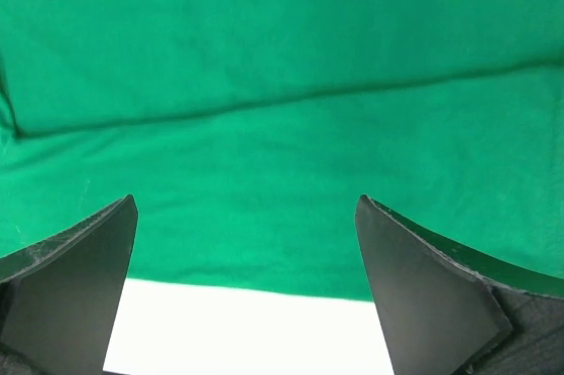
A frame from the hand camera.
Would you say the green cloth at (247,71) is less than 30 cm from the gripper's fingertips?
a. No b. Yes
b
